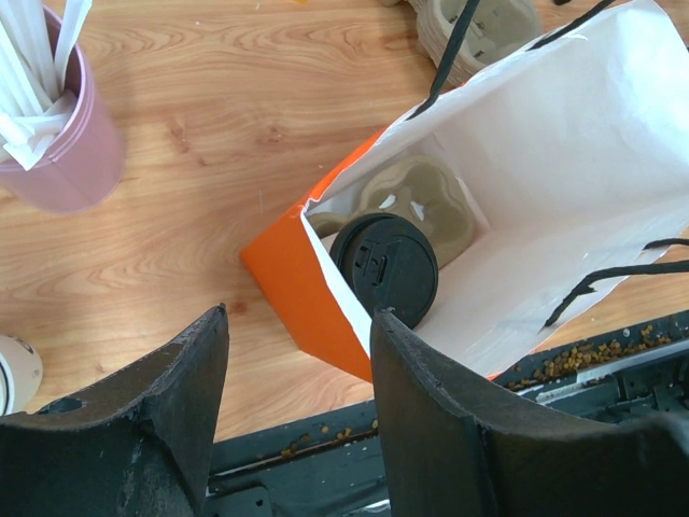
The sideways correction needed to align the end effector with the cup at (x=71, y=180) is 16.5 cm left.
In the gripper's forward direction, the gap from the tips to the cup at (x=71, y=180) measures 17.2 cm.
